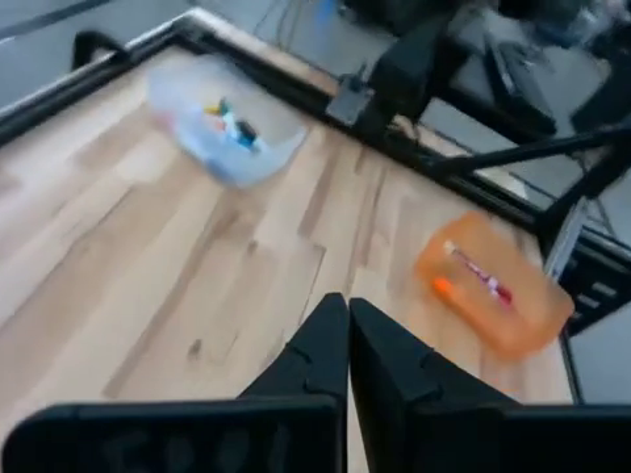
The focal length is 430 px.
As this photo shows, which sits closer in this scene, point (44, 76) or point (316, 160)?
point (316, 160)

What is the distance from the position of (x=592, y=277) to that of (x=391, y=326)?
86.5cm

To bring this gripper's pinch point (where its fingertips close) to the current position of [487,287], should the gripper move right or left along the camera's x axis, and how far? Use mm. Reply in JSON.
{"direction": "right", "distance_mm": 222}

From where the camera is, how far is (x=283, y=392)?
6.1 cm

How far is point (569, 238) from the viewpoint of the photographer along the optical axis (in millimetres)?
706

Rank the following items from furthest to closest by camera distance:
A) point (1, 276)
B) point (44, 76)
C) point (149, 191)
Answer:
1. point (44, 76)
2. point (149, 191)
3. point (1, 276)

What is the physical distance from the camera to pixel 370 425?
83 millimetres

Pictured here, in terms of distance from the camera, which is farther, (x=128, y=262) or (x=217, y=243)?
(x=217, y=243)

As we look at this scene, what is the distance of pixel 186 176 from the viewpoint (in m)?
0.518

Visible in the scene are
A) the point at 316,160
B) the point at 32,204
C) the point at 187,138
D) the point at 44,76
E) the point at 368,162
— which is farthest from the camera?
the point at 44,76

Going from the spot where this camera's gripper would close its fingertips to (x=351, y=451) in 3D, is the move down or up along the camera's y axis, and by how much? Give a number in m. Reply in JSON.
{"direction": "down", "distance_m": 0.172}

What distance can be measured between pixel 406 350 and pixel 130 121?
1.825ft

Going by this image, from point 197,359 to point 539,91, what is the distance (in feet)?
3.411

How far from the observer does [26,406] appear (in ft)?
0.987

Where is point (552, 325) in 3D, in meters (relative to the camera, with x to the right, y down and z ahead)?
(0.304, 0.114, 0.543)

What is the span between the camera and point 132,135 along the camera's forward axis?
0.525 metres

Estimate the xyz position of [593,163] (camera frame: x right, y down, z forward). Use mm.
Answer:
(451, -118, 689)

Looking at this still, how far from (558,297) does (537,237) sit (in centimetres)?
22.9

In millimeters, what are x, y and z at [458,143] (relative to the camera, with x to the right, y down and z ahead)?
(294, -191, 882)

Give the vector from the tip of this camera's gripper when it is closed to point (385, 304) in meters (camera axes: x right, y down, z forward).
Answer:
(0.075, 0.061, 0.402)

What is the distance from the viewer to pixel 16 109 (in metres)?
0.459

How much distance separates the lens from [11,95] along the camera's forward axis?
1.626m

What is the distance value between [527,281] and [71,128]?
2.032 ft

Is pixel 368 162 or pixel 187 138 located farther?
pixel 368 162

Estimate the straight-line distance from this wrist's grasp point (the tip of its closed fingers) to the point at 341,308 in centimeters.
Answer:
1.4

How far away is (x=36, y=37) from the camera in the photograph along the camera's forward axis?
6.274 ft

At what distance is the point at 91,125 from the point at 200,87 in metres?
0.186
